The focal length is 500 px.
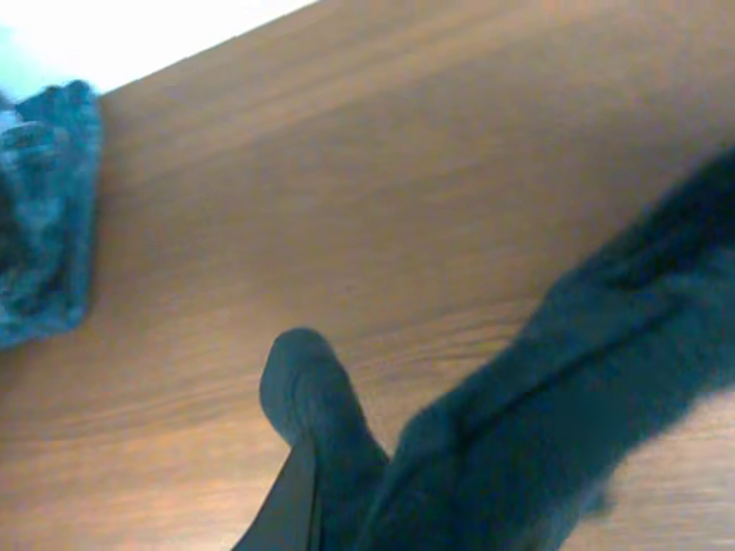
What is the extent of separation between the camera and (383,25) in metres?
0.498

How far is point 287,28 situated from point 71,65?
0.255m

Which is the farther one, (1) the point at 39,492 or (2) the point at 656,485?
(1) the point at 39,492

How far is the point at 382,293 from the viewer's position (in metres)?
0.418

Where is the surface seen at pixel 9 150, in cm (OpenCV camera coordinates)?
(-37.0, -13.0, 48.8)

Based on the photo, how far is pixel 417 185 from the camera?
437 mm

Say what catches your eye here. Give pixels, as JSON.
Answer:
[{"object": "shirt", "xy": [594, 381]}]

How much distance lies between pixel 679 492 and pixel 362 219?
30.0 cm

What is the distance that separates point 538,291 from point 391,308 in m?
0.114

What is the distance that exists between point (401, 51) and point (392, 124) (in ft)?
0.266

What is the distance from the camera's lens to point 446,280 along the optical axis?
40.6cm

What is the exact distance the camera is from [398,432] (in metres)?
0.382

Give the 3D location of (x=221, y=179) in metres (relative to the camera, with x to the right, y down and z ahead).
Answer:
(-0.150, -0.098, 0.503)

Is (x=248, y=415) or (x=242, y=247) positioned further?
(x=242, y=247)

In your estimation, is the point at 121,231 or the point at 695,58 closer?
the point at 695,58

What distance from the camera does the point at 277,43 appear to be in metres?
0.534

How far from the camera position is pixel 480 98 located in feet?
1.458

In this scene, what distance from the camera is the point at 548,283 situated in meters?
0.383
